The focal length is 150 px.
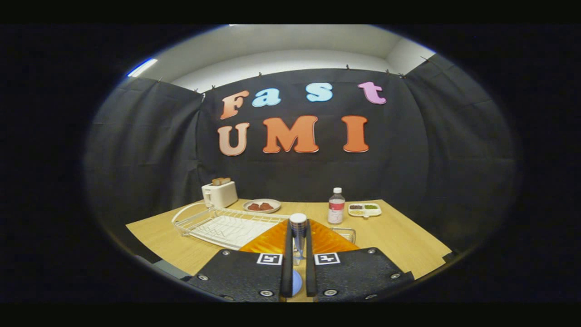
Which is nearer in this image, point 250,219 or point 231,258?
point 231,258

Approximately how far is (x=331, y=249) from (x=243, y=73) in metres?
1.48

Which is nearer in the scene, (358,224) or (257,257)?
(257,257)

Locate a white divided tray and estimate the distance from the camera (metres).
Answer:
(364, 210), 0.636 metres

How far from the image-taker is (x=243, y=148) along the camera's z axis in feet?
3.14

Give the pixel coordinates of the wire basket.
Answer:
(347, 234)

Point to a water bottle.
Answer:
(336,206)

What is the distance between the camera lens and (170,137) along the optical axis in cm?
83.7

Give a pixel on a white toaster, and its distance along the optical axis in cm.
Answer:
[220,194], 68.8 cm

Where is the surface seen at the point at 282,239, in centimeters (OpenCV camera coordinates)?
(-0.9, 6.1, 10.2)

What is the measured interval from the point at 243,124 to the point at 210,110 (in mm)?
411

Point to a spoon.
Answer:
[298,238]

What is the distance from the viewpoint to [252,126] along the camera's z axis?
927 mm

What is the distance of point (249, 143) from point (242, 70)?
2.893 ft

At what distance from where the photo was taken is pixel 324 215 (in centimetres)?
64.3

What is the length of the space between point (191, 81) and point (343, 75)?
1.68 m

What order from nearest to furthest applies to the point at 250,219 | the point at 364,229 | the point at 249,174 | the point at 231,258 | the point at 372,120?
1. the point at 231,258
2. the point at 364,229
3. the point at 250,219
4. the point at 372,120
5. the point at 249,174

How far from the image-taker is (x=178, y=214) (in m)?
0.40

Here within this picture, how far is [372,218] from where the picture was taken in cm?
55.9

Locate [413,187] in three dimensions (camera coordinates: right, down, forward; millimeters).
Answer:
(761, 131, 723)

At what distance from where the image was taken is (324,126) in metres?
0.83

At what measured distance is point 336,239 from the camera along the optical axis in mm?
98

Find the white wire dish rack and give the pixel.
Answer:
(218,225)
